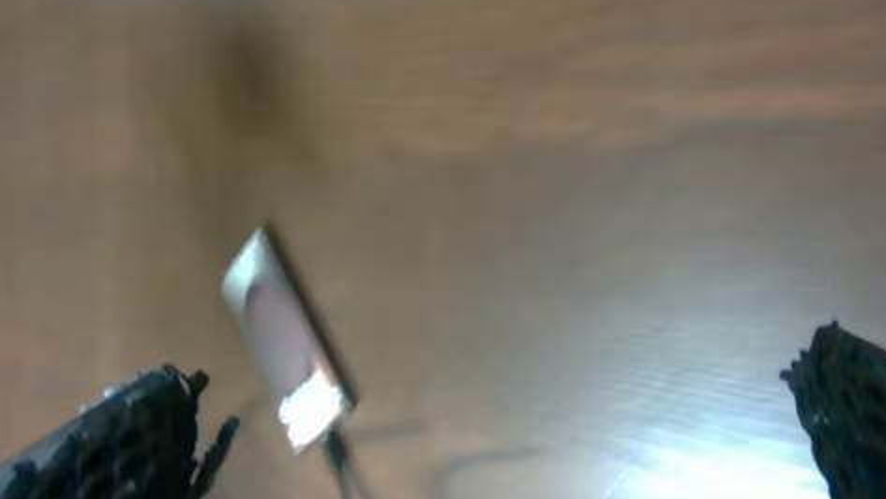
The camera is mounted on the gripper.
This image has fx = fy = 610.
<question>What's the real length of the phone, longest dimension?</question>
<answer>About 6.4 inches.</answer>
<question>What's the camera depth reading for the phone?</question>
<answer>About 18.7 inches.</answer>
